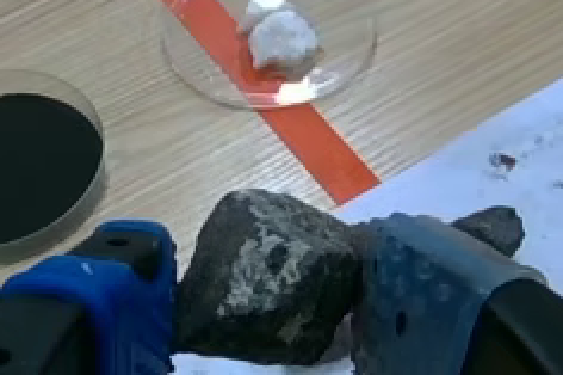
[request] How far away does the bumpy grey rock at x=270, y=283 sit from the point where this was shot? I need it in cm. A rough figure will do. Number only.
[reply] 12
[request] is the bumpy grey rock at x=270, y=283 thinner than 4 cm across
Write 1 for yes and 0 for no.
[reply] 1
